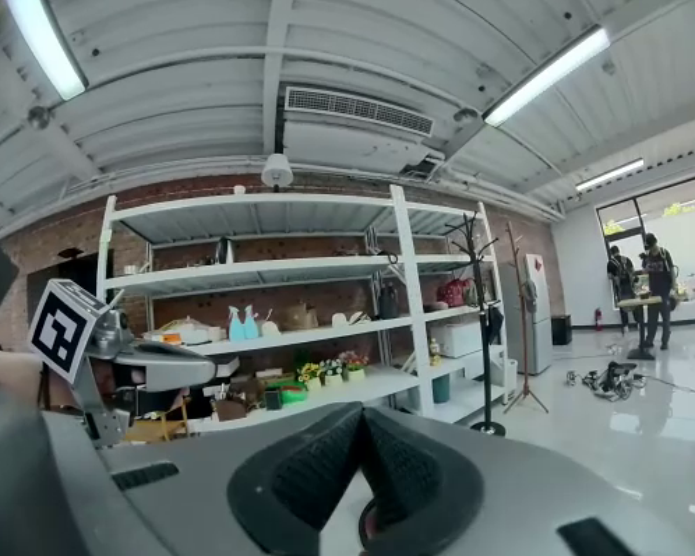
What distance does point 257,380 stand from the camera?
4.372 feet

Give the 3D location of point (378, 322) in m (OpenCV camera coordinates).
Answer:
(0.192, 0.271, 1.266)

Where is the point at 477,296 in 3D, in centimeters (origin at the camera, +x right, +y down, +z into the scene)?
(95.3, 12.3, 136.7)

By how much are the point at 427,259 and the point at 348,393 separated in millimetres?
1075

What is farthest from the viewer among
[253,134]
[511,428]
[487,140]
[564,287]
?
[564,287]

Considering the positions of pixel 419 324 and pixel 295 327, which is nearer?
pixel 419 324

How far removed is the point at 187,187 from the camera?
5.589ft

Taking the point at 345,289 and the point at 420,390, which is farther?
the point at 345,289

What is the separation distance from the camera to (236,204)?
1.243 metres

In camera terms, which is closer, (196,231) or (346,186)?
(196,231)

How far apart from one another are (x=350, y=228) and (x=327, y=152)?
0.731 meters

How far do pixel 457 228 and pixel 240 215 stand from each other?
1.951 meters

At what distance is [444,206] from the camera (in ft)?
8.240

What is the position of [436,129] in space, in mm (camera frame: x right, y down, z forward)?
(904, -1620, 1926)

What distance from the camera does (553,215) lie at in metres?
3.193

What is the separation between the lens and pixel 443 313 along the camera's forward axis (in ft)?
4.671

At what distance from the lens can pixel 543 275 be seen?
2.100m

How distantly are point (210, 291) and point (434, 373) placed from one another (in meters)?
1.850

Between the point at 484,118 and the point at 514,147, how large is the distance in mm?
1322

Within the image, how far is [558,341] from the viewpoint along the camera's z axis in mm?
2567

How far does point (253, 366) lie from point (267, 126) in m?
1.978

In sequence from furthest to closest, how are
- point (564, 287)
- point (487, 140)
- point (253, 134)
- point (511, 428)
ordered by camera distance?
point (564, 287) → point (487, 140) → point (253, 134) → point (511, 428)

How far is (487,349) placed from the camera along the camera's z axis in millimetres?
1279
